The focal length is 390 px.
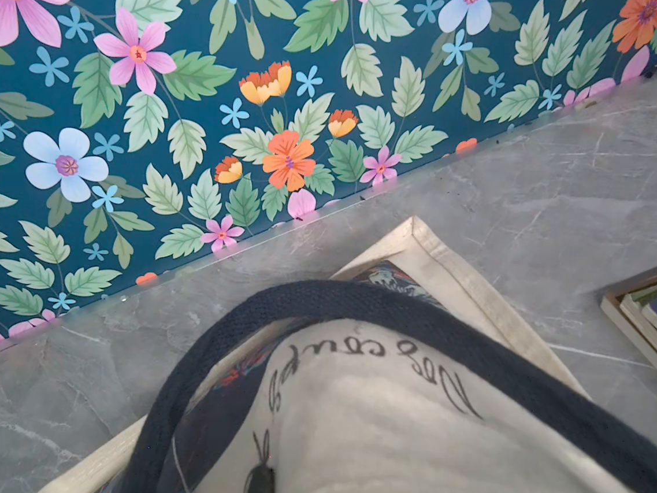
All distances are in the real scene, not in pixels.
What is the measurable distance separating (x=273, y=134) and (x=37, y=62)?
0.833 ft

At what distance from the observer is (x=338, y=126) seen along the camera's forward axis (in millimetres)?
507

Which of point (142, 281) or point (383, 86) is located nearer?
point (383, 86)

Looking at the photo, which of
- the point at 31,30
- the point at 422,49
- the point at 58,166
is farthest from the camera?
the point at 422,49

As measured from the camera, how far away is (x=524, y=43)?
1.716ft

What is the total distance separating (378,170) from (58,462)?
0.52 metres

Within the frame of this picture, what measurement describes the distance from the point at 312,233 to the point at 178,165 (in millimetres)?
195

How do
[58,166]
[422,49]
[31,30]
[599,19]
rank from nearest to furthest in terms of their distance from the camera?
[31,30], [58,166], [422,49], [599,19]

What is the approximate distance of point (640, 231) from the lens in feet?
1.46

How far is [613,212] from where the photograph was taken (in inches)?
18.40

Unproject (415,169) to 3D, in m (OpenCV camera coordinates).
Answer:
(0.120, -0.103, 0.584)

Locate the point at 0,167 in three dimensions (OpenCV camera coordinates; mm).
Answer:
(-373, -84, 401)

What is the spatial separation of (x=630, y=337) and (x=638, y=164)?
9.16 inches

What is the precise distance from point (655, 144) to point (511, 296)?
280mm

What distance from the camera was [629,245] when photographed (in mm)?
436

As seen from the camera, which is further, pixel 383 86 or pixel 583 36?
pixel 583 36

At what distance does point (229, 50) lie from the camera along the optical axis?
415 mm

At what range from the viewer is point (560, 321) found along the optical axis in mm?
394

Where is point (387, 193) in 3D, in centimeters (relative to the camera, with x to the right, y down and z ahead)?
(7.7, -6.7, 55.8)

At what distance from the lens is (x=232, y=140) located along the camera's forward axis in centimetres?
47.3

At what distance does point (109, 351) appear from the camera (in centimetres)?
46.6

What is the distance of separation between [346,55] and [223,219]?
9.89 inches

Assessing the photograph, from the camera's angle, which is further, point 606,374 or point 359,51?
point 359,51
